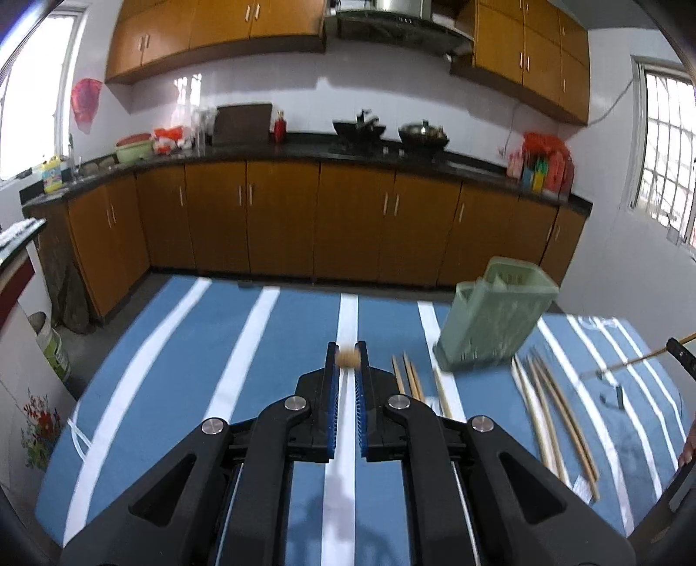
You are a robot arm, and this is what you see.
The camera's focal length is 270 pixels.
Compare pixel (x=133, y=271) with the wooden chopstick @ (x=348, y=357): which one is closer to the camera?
The wooden chopstick @ (x=348, y=357)
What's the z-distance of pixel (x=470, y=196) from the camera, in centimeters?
131.8 centimeters
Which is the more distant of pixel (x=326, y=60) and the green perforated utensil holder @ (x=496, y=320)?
Pixel (x=326, y=60)
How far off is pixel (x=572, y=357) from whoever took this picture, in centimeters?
35.5 centimeters
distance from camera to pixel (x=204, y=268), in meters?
1.496 meters
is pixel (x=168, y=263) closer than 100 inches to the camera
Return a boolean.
True
